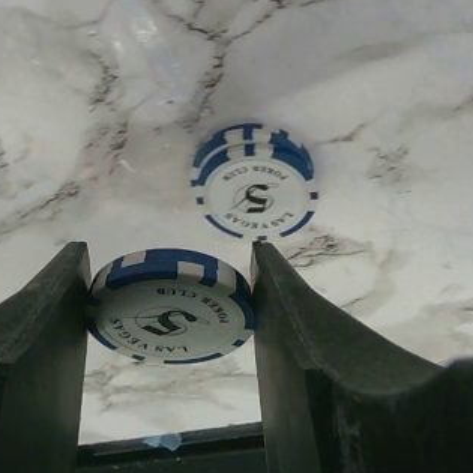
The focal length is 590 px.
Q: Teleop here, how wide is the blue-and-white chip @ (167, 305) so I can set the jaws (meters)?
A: 0.037 meters
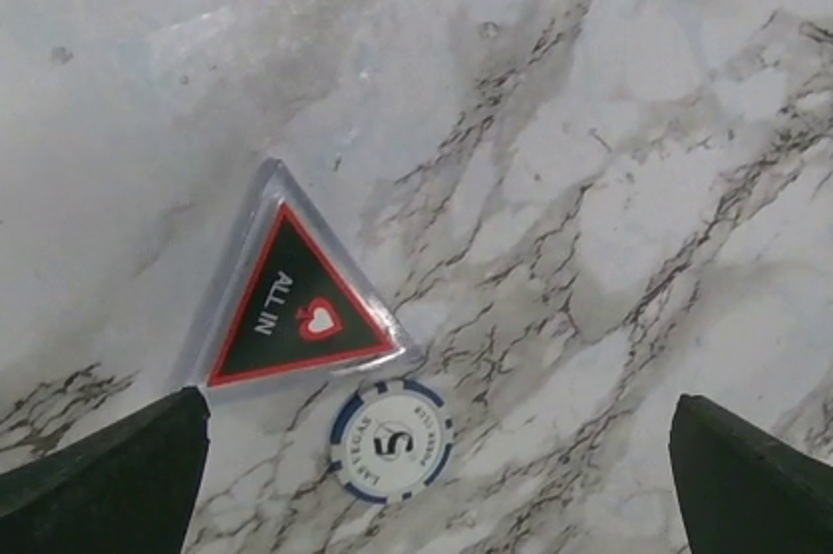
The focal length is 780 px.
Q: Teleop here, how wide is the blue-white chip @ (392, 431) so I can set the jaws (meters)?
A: 0.039 meters
